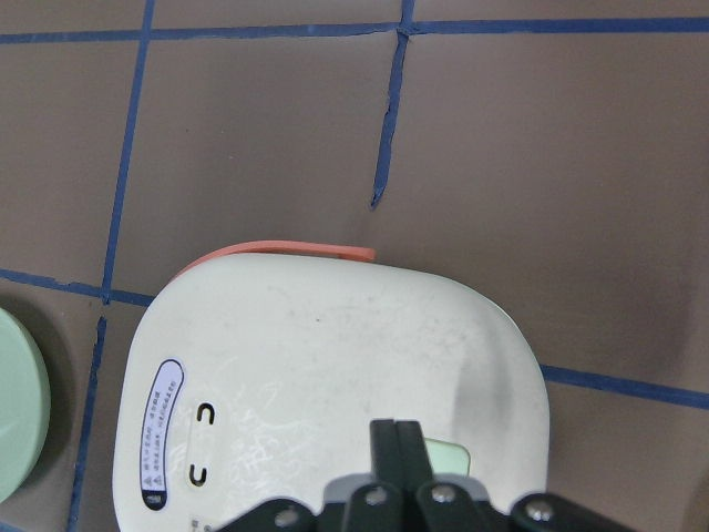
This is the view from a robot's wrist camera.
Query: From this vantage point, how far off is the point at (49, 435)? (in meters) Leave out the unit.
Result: 0.481
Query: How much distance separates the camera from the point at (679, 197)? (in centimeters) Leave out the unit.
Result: 33.1
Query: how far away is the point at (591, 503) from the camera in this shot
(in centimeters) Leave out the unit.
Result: 33.5
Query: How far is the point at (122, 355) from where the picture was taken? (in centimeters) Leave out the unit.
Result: 46.1
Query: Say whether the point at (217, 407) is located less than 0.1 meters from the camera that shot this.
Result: no
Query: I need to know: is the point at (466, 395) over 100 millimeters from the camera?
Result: yes
